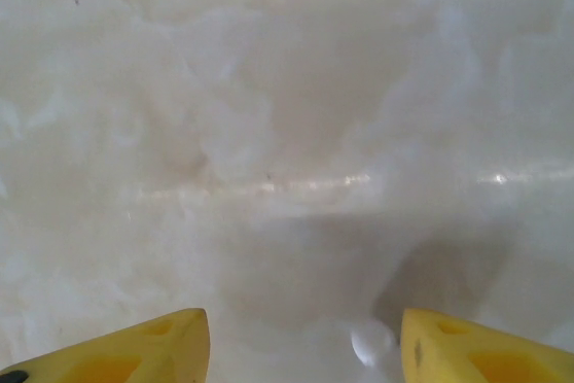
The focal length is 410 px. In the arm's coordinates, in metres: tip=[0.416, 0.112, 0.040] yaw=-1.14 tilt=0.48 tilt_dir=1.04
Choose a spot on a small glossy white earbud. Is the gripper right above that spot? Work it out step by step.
Small glossy white earbud: pixel (374, 370)
Going straight down, the gripper lands at: (332, 287)
Gap right in the picture: about 0.013 m
Gap up in the picture: about -0.025 m
Picture right, in the arm's axes = (cos(yaw), sin(yaw)) = (cos(-1.14), sin(-1.14)) = (0.418, -0.909)
Picture up, in the arm's axes = (-sin(yaw), cos(yaw)) = (0.909, 0.418)
Move = gap right * picture right + gap up * picture up = 0.013 * (0.418, -0.909) + (-0.025) * (0.909, 0.418) = (-0.017, -0.022) m
Goal = tip + move = (0.416, 0.112) + (-0.017, -0.022) = (0.399, 0.090) m
Distance to move = sqrt((-0.017)^2 + (-0.022)^2) = 0.028 m
Lined up (within 0.02 m)? 0.028 >= 0.02, so no
